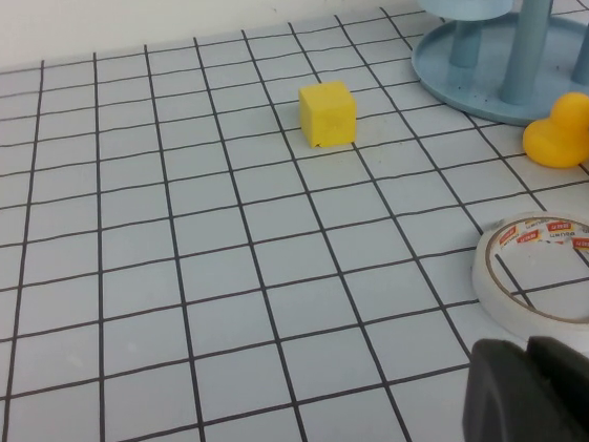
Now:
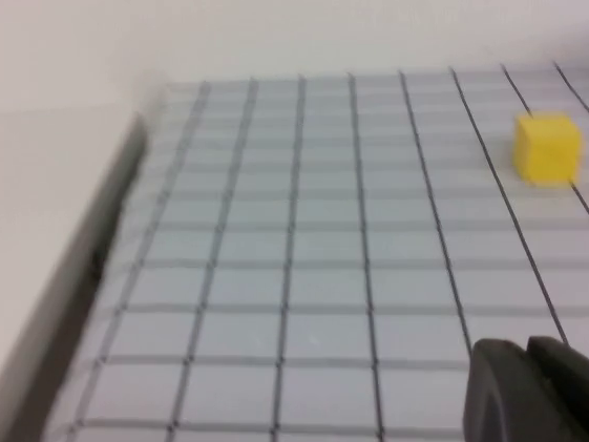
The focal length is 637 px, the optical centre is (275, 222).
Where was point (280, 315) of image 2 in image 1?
[98, 324]
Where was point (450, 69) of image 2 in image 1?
[242, 33]
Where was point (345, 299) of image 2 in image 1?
[159, 294]
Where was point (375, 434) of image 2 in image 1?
[196, 425]
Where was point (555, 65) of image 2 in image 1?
[337, 20]
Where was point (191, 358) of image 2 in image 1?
[9, 388]
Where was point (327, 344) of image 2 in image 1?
[144, 346]
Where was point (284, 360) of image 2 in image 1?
[104, 371]
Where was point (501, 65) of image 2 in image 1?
[288, 25]
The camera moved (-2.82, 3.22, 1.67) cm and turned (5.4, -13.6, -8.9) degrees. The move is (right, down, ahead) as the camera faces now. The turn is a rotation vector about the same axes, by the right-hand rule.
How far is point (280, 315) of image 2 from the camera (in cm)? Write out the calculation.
Same point in image 1: (98, 324)
Lens distortion: small
With the camera's turn undone = (98, 324) rotated by (-5.4, 13.6, 8.9) degrees = (234, 365)
Parallax in y = 365 − 315 = 50 px
Pixels from centre = 365 − 222 = 143 px
Depth = (focal length × move down − pixels from centre × move ahead) ÷ parallax = (637 × 3.22 − 143 × 1.67) ÷ 50 = (2051.14 − 238.81) ÷ 50 = 1812.33 ÷ 50 = 36.2 cm
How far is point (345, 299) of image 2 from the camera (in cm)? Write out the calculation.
Same point in image 1: (159, 294)
Lens distortion: small
With the camera's turn undone = (159, 294) rotated by (-5.4, 13.6, 8.9) degrees = (296, 347)
Parallax in x = 296 − 345 = -49 px
Pixels from centre = 296 − 275 = 21 px
Depth = (focal length × move right − pixels from centre × move ahead) ÷ parallax = (637 × (-2.82) − 21 × 1.67) ÷ (-49) = (-1796.34 − 35.07) ÷ (-49) = -1831.41 ÷ (-49) = 37.4 cm
